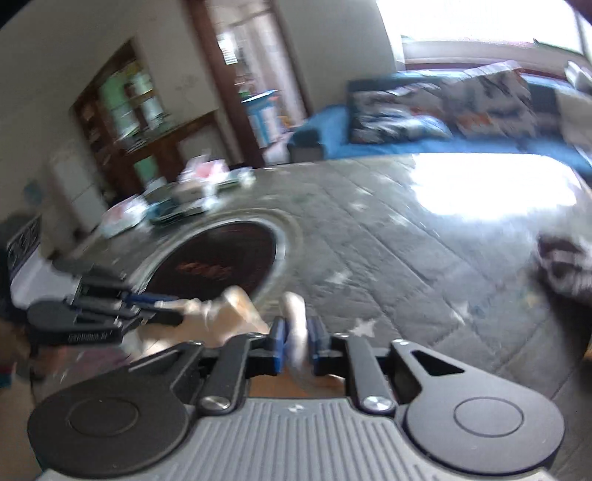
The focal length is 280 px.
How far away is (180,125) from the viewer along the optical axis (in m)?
2.152

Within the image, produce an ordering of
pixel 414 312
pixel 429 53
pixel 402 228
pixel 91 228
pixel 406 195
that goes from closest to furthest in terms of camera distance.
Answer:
1. pixel 414 312
2. pixel 402 228
3. pixel 406 195
4. pixel 429 53
5. pixel 91 228

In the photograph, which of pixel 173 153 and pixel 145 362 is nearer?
pixel 145 362

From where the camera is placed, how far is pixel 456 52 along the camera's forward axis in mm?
1600

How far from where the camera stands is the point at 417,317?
223 mm

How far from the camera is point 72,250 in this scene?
319.7cm

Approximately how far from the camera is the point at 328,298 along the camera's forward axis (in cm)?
27.6

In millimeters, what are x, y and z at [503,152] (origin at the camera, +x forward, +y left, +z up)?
(1058, -1077, 539)

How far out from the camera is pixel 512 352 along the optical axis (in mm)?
161

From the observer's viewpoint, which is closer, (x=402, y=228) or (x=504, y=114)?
(x=402, y=228)

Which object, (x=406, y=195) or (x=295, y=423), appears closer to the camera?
(x=295, y=423)

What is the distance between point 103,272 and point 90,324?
0.094 m

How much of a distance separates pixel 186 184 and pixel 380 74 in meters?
1.780

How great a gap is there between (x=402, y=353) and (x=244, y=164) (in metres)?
2.836

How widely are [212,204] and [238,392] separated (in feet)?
1.789

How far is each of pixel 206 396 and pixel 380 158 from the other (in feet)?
1.794

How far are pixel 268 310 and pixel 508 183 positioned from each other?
0.411 m

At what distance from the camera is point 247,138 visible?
8.425 ft

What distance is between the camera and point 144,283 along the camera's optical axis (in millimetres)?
409

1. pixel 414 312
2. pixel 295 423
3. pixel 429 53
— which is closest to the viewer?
pixel 295 423

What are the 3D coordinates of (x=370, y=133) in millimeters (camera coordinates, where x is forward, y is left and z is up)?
(1488, -445, 733)

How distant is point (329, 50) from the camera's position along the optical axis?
1621mm

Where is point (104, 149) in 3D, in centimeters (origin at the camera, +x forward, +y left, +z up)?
(348.5, 318.4, 177.0)
